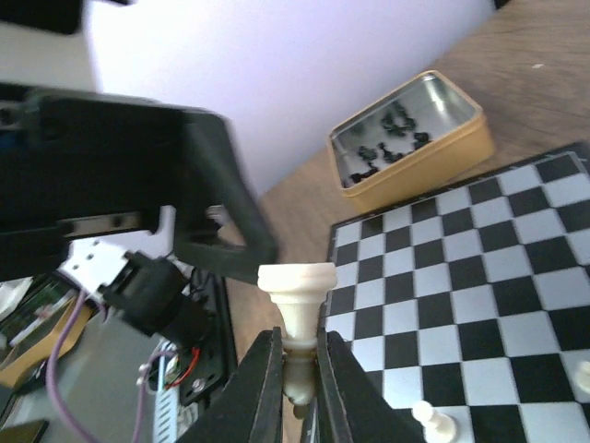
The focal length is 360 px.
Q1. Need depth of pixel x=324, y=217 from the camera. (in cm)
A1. Approximately 52.7 cm

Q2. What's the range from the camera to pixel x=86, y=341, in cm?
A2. Approximately 70.6 cm

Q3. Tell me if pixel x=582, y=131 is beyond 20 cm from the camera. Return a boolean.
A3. True

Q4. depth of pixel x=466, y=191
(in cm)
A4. Approximately 37.8 cm

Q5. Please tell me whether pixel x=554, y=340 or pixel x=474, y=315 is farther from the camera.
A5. Pixel x=474, y=315

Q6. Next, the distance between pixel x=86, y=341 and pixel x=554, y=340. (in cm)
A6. Approximately 76.6 cm

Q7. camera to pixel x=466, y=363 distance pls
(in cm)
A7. Approximately 26.6 cm

